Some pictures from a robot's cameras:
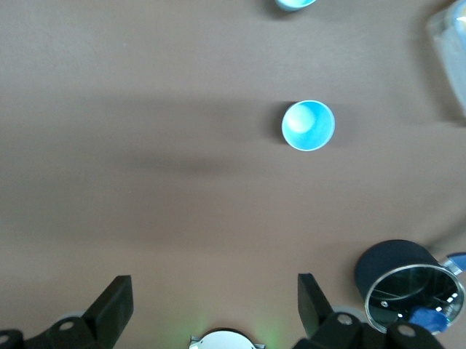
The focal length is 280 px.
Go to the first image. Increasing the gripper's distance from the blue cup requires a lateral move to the left.
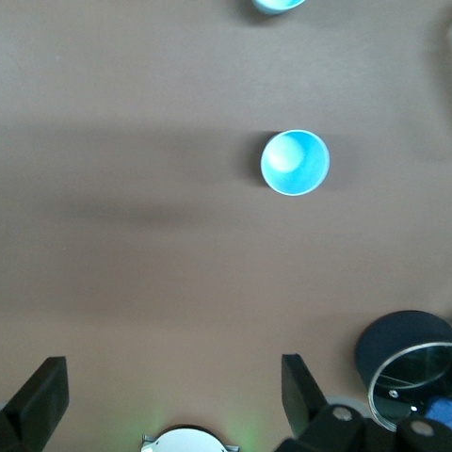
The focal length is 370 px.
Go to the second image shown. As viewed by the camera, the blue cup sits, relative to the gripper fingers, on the right.
